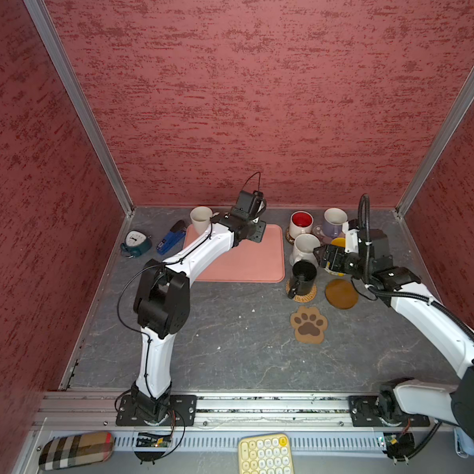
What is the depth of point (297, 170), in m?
1.113
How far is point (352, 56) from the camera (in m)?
0.801
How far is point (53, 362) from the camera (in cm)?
81.5
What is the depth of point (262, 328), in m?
0.904
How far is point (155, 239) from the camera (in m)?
1.129
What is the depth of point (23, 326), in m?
0.710
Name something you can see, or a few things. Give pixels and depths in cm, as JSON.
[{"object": "white mug red inside", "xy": [301, 222], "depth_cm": 108.7}, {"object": "brown paw print coaster", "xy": [309, 324], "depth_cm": 91.2}, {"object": "large round wooden coaster", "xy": [341, 294], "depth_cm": 97.8}, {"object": "woven rattan coaster", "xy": [307, 298], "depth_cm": 97.2}, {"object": "lavender mug", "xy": [334, 217], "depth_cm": 113.6}, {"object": "white mug", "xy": [304, 244], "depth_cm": 103.3}]
